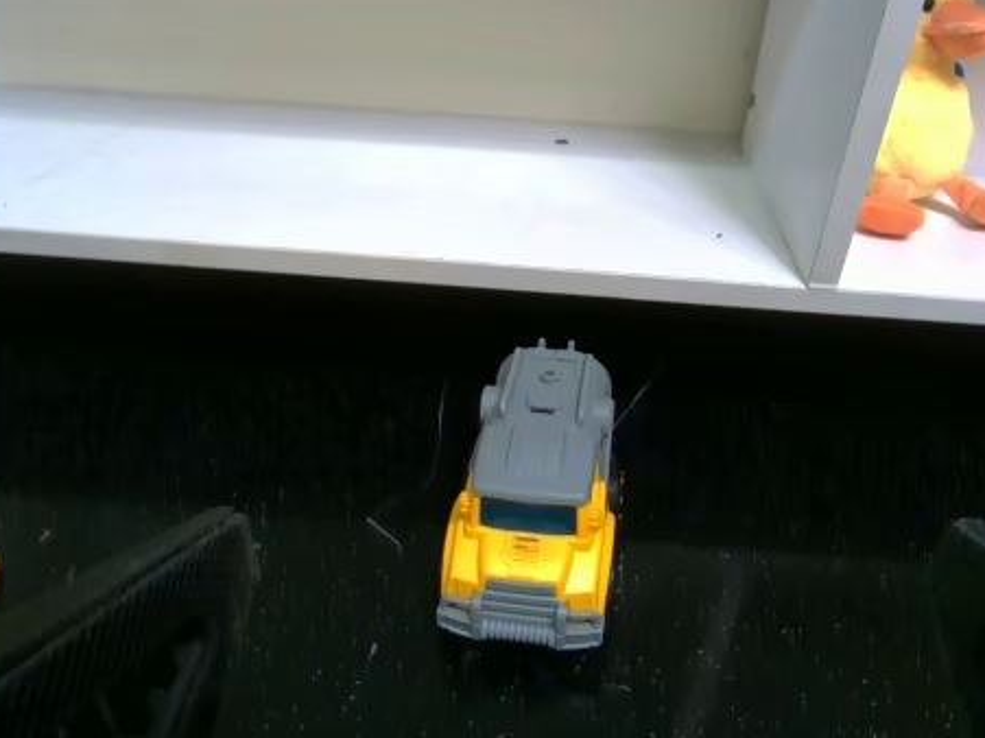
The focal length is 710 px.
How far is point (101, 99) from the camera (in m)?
0.446
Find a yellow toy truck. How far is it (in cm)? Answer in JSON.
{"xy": [529, 540], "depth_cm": 23.5}
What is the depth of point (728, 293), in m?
0.299
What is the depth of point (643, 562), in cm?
28.9
